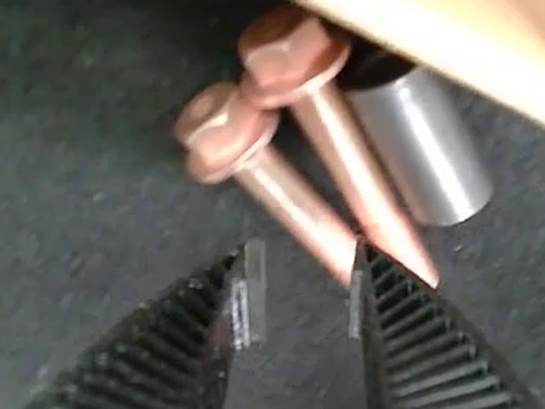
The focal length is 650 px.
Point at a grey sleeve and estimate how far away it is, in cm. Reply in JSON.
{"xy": [421, 148], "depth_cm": 11.3}
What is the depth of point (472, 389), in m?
0.089
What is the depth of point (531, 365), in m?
0.146
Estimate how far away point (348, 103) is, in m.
0.116
